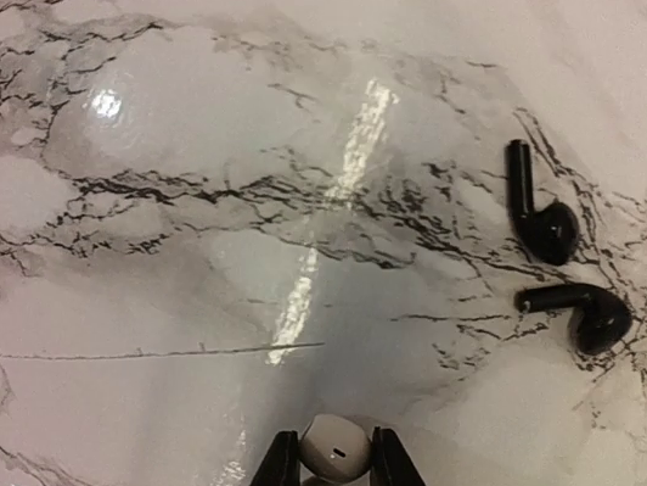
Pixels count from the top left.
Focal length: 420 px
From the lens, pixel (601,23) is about 0.097 m away.
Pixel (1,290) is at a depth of 0.109 m.
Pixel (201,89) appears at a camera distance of 0.105 m.
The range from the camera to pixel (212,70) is 0.105 m.
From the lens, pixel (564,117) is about 0.098 m away.
